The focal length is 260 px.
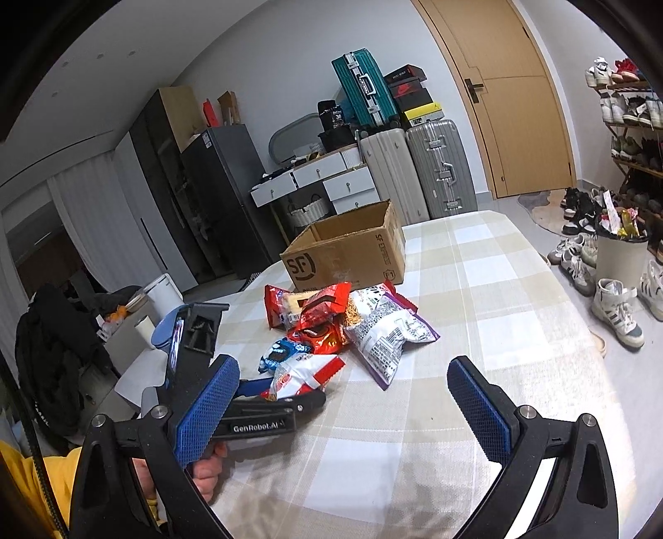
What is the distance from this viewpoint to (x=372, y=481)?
0.580ft

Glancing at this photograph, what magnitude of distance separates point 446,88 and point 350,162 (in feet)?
3.81

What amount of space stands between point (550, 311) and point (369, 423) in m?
0.26

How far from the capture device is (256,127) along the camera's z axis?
7.178ft

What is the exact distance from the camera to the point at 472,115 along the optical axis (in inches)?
63.68

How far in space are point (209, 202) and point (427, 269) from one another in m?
2.51

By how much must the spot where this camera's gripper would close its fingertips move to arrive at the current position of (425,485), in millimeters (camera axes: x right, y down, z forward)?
(69, 130, 27)

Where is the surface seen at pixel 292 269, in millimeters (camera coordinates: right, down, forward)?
(-95, -34, 485)

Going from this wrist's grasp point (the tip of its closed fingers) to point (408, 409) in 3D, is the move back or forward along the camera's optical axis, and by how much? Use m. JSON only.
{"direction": "forward", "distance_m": 0.102}

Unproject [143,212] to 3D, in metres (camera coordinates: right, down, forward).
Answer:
(-2.794, -1.063, 2.657)

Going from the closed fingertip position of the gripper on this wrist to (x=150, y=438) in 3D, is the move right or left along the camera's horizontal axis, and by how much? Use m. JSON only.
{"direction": "left", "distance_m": 0.058}

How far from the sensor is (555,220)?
1.25m

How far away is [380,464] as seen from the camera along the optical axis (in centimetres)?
19.0

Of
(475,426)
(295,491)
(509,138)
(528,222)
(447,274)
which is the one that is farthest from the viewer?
(509,138)

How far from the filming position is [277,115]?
6.817ft

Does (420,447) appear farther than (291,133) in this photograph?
No

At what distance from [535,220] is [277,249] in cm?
228.4

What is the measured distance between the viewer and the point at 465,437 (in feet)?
0.59

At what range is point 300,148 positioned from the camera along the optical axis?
2.11 meters

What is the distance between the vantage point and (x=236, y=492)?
19.5 cm

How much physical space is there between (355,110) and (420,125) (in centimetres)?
49.4

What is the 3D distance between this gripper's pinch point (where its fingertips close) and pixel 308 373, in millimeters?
136

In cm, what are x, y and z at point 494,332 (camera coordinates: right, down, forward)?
(18.2, 5.3, 26.1)

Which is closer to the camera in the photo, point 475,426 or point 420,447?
point 475,426

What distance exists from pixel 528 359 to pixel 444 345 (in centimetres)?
10.6

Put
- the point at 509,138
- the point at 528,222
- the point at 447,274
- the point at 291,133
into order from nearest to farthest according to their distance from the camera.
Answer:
the point at 447,274
the point at 528,222
the point at 509,138
the point at 291,133

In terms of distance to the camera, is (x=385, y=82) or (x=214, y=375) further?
(x=385, y=82)
